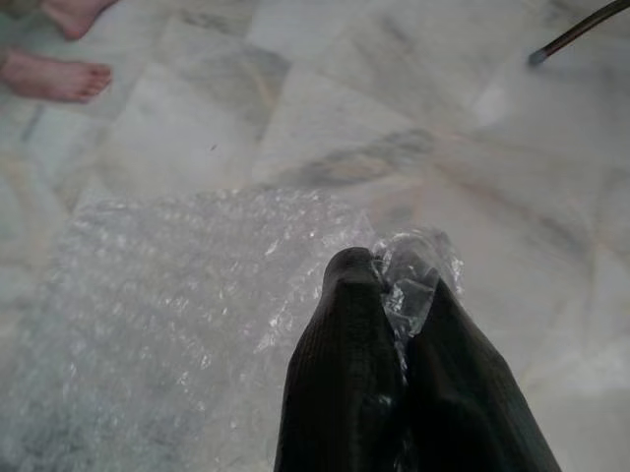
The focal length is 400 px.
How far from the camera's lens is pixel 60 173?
84.4 cm

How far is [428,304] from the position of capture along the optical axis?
69 mm

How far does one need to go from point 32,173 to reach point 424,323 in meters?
1.009

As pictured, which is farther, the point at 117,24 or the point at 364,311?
the point at 117,24

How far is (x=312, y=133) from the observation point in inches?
31.93

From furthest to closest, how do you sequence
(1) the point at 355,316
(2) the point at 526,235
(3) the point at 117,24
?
(3) the point at 117,24 > (2) the point at 526,235 > (1) the point at 355,316

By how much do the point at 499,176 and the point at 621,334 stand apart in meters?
0.345

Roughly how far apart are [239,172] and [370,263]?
74.7cm

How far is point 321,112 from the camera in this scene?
2.708ft

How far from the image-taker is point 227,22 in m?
0.904

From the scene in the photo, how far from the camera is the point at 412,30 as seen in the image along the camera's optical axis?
2.868ft

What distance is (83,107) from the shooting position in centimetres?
87.8

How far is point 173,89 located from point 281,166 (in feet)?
1.015

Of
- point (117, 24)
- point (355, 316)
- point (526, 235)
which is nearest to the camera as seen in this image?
point (355, 316)

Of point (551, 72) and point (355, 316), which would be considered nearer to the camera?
point (355, 316)

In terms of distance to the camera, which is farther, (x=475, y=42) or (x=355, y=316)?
(x=475, y=42)

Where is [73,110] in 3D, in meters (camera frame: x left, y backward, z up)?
(0.532, -0.879, 0.264)

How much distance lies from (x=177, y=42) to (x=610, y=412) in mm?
1093

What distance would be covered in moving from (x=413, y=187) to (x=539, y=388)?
405 millimetres

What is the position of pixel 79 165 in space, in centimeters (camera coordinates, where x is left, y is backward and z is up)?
(49.9, -84.5, 13.7)

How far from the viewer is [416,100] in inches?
32.63

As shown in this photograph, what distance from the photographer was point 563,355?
0.664 m

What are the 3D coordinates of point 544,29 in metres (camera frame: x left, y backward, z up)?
(-0.506, -0.871, 0.441)
